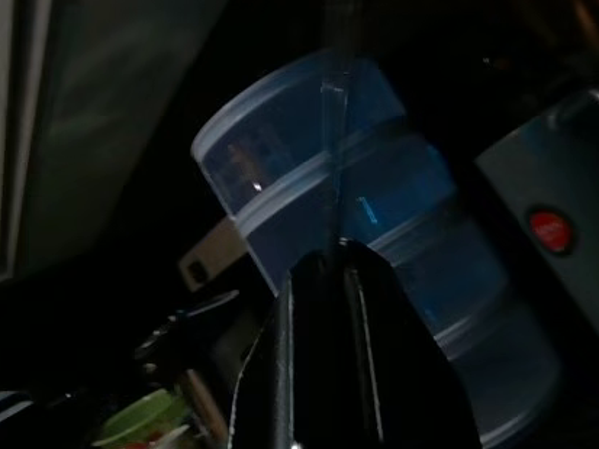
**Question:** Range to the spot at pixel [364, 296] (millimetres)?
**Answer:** approx. 85 millimetres

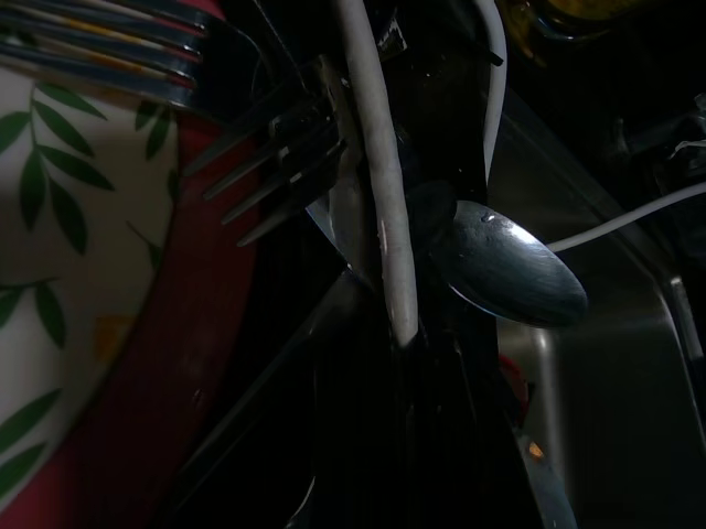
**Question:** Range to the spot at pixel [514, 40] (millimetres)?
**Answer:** approx. 331 millimetres

